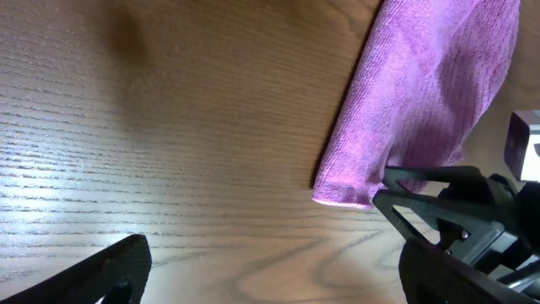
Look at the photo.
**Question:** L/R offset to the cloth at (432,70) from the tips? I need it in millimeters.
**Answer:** 151 mm to the right, roughly.

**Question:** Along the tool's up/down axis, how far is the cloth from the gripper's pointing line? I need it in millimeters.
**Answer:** Around 29 mm up, I think.

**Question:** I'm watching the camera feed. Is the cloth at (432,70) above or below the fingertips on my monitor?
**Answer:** In the frame, the cloth at (432,70) is above the fingertips.

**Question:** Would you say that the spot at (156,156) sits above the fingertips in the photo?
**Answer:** Yes.

